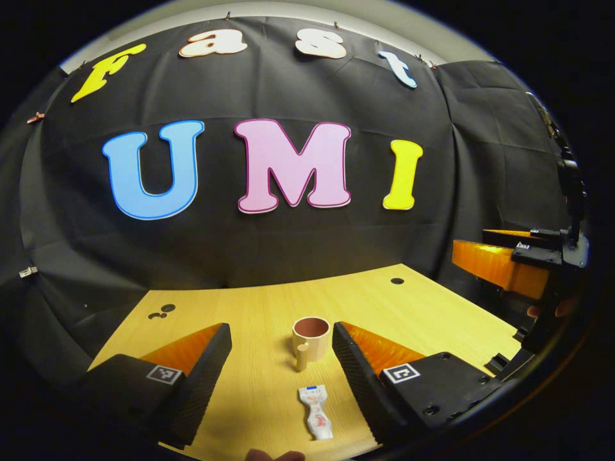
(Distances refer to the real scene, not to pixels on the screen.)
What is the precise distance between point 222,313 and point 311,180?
0.53 meters

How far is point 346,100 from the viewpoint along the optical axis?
1.784 ft

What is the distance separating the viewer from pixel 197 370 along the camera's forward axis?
68 millimetres

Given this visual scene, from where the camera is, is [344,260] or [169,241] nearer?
[169,241]

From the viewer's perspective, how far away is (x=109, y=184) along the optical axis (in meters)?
0.39

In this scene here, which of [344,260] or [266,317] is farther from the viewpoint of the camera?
[344,260]

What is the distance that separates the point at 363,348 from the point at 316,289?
605mm

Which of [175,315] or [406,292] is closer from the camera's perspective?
[175,315]

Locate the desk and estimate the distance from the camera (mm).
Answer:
[256,307], 569 mm

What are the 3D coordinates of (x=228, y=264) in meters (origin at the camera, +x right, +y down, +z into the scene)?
(-0.254, 0.126, 0.619)

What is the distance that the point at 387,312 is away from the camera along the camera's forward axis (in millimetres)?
536

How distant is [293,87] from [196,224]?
0.56 meters

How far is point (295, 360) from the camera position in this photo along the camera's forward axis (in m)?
0.36

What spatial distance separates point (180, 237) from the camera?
0.54 metres

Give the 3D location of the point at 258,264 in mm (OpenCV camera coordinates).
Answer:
(-159, 128, 651)

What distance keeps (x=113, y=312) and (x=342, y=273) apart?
91.1 centimetres

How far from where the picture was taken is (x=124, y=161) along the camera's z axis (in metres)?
0.38

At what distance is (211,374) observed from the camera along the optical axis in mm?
81
